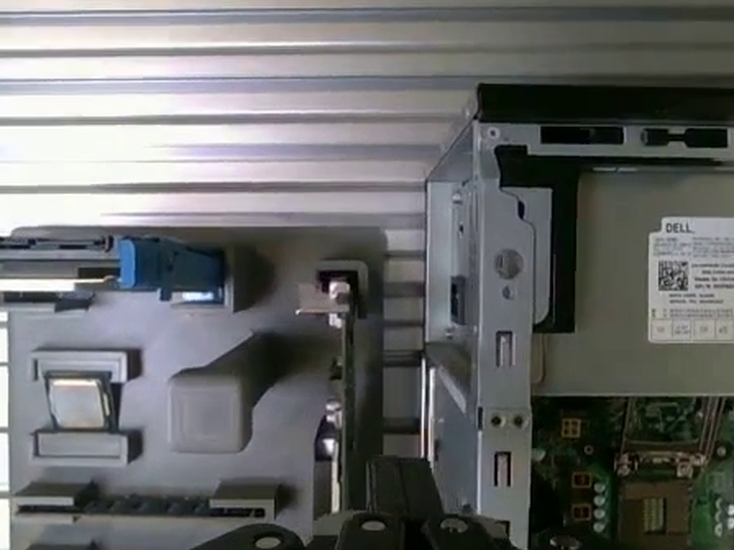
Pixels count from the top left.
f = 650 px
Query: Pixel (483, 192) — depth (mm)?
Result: 205 millimetres
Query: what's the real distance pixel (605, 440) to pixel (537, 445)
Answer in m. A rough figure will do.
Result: 0.04 metres
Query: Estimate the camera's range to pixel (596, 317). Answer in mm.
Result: 219 millimetres
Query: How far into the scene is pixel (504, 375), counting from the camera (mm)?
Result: 204 millimetres
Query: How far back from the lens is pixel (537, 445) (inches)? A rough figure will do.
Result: 14 inches
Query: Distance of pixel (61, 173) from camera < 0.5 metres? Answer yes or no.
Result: Yes
